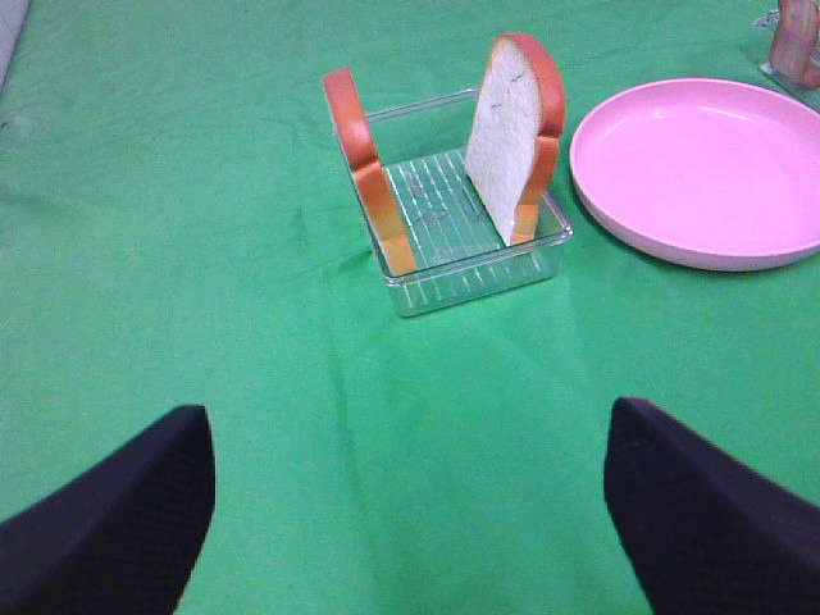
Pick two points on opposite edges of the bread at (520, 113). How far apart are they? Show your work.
Real span ≈ 14.0 cm
Edges: (495, 228), (537, 40)
Span in pixels = √((537 − 495)² + (228 − 40)²) = 193 px
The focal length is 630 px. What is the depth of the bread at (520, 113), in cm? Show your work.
Depth = focal length × real span / span in pixels = 630 × 14.0 / 193 = 45.7 cm
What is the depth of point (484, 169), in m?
0.500
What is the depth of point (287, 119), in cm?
62.8
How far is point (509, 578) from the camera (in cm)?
33.5
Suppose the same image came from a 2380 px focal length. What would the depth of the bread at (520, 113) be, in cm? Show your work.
Depth = focal length × real span / span in pixels = 2380 × 14.0 / 193 = 172.6 cm
